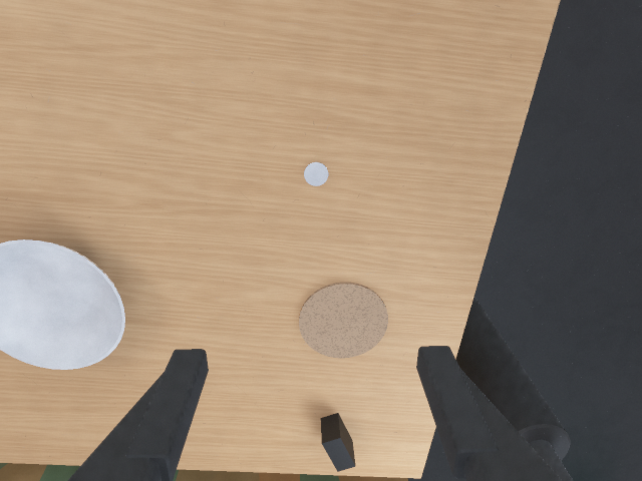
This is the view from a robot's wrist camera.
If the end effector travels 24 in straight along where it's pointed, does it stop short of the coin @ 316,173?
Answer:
No
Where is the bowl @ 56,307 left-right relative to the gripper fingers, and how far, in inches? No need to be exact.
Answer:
Left: 11 in
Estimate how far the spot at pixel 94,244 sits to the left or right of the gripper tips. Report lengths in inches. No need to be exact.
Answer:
Left: 9 in
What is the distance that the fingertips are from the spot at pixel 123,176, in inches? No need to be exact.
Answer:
14 in
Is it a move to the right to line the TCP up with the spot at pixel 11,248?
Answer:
No
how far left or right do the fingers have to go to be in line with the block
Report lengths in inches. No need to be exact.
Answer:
Right: 1 in
